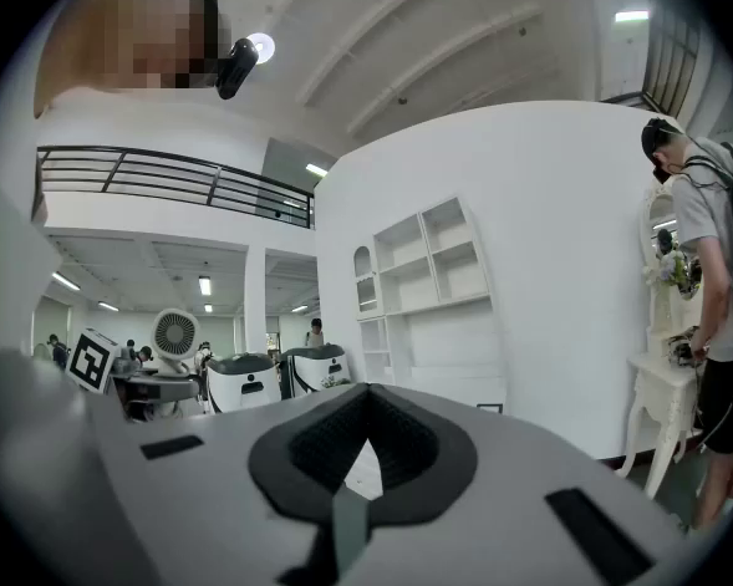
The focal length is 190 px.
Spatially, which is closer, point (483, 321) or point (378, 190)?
point (483, 321)

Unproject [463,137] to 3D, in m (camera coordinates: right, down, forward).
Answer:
(0.796, -1.296, 1.188)

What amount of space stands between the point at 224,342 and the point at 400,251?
6.788m

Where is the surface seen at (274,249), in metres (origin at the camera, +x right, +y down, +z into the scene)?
(-1.223, -0.578, 2.332)

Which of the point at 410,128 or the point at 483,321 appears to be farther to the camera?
the point at 410,128

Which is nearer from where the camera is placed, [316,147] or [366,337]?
[366,337]

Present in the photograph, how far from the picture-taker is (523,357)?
2.965 ft

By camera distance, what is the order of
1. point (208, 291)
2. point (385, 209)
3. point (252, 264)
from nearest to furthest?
1. point (385, 209)
2. point (252, 264)
3. point (208, 291)

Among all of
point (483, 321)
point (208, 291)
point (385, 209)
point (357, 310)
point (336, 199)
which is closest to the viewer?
point (483, 321)

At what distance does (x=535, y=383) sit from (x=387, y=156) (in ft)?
7.863

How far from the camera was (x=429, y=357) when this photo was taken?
135.9 centimetres

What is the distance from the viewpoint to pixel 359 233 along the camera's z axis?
2032 mm

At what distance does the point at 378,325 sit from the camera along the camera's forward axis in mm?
1640

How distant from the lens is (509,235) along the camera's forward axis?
39.25 inches

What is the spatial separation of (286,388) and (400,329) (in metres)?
1.305

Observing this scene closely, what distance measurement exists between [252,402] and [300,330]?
244.44 inches

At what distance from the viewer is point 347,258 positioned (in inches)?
85.00

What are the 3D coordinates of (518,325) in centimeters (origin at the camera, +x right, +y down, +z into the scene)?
(92.3, 19.7, 94.7)

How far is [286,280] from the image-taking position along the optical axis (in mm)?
3849

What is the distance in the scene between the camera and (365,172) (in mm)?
2037

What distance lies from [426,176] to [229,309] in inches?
245.80

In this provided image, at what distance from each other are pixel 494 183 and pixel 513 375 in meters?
1.287

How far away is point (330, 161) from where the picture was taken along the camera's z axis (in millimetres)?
3815
